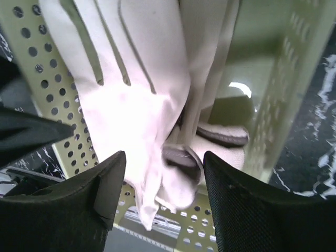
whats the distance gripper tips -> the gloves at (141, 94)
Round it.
3 in
